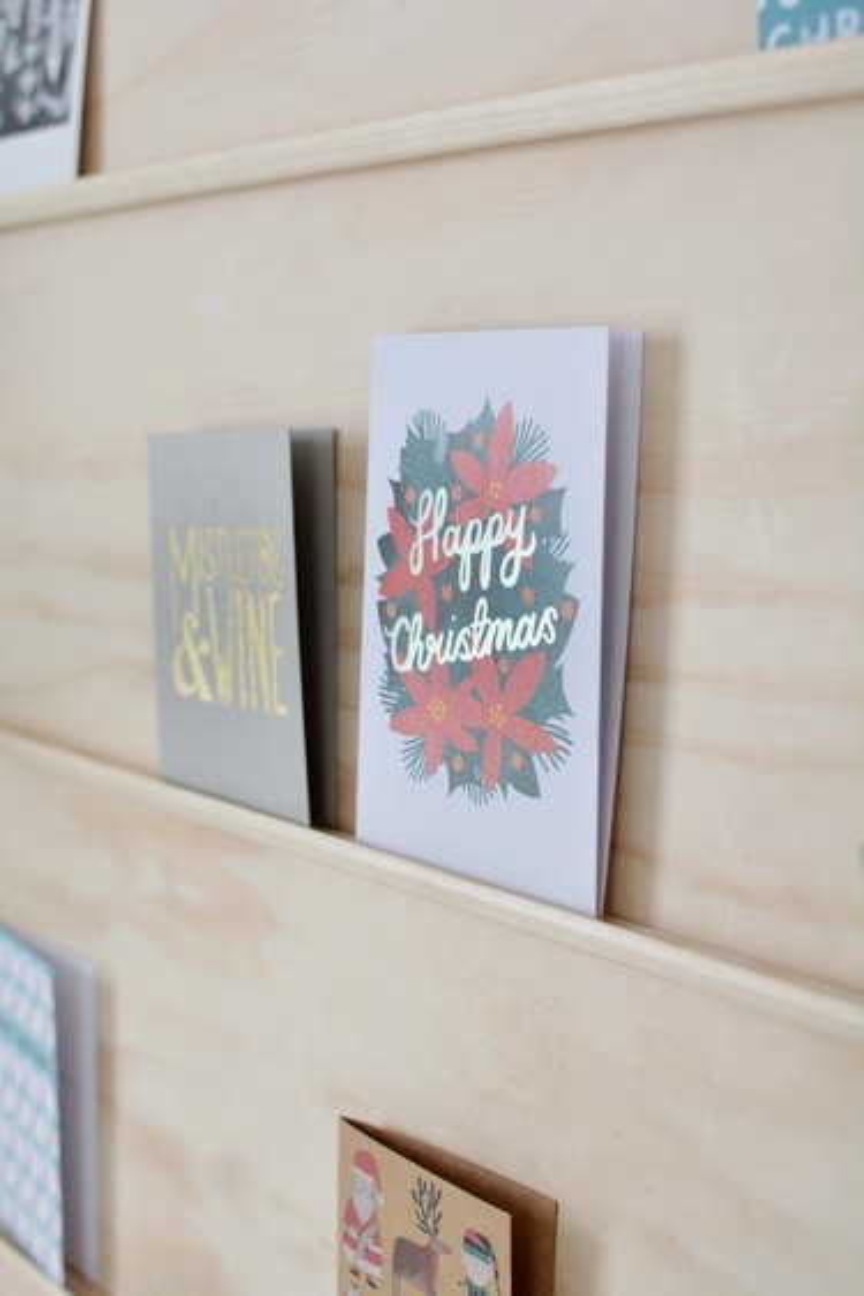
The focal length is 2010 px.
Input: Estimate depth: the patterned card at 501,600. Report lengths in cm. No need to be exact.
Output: 64 centimetres
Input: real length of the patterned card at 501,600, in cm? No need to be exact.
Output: 18 centimetres
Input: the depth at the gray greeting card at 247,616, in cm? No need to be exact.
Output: 72 centimetres
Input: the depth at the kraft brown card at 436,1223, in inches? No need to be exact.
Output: 26 inches
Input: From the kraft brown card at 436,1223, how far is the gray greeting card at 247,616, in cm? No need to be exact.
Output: 22 centimetres
